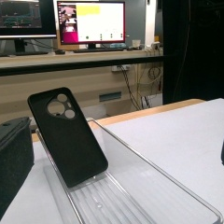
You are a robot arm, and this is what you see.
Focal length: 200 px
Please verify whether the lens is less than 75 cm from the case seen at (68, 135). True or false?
true

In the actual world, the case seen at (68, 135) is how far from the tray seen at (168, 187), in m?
0.181 m

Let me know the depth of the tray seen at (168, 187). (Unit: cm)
20.4 cm

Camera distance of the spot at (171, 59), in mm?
1522 mm

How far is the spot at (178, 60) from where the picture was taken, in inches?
59.7 in

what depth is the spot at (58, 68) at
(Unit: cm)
112.1 cm

